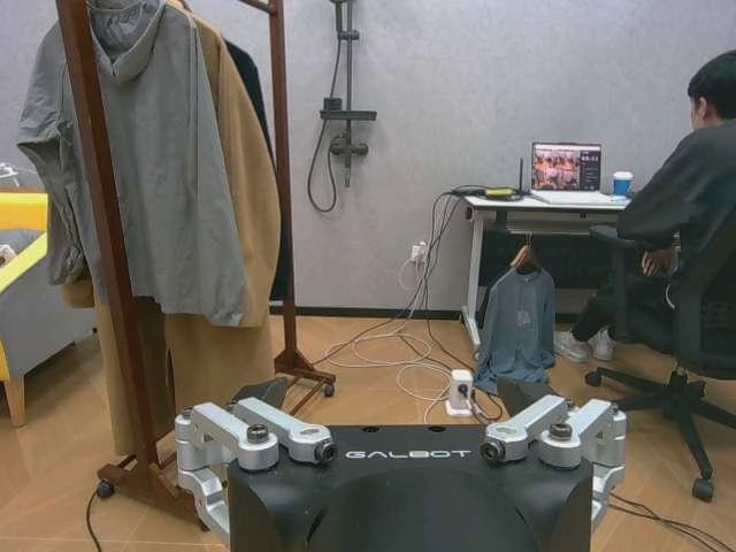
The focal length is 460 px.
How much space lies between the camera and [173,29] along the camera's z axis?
86.9 centimetres

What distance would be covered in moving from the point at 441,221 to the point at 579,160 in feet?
2.358

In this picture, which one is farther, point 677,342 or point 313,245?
point 313,245

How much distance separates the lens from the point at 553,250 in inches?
88.24

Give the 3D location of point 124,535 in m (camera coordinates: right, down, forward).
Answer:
(-0.642, 0.662, 1.165)

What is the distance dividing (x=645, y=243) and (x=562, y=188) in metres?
0.856

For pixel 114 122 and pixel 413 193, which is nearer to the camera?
pixel 114 122

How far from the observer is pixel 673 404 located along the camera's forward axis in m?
1.560

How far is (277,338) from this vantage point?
2.291 m

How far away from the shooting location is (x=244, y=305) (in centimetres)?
96.8

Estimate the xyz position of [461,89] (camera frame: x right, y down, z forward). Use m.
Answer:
(0.446, -0.947, 2.217)

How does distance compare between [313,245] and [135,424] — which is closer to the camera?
[135,424]

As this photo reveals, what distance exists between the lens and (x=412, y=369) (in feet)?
6.619

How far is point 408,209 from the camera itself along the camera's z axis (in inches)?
94.60

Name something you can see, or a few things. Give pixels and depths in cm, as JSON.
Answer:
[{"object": "garment", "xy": [243, 71], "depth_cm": 105.4}]

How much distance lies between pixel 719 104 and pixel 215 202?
4.619 feet

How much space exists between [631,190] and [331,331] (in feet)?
5.647

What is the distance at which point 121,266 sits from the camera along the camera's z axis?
3.184 ft
